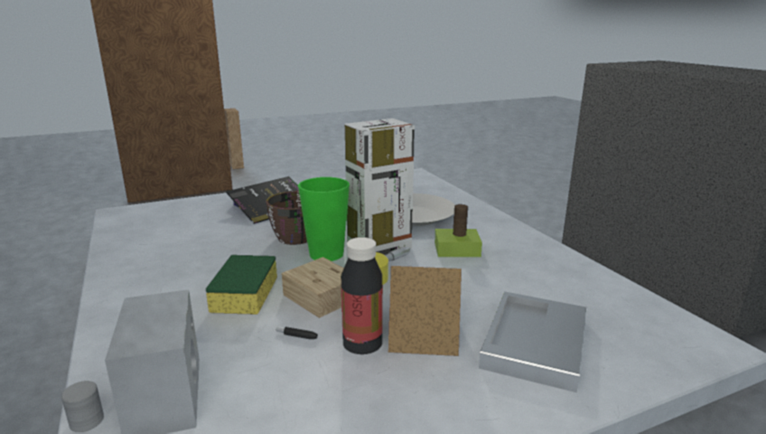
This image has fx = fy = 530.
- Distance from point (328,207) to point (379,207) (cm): 7.9 cm
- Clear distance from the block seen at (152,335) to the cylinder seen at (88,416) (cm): 2.2 cm
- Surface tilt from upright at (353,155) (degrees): 0 degrees
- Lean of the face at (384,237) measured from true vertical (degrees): 0 degrees
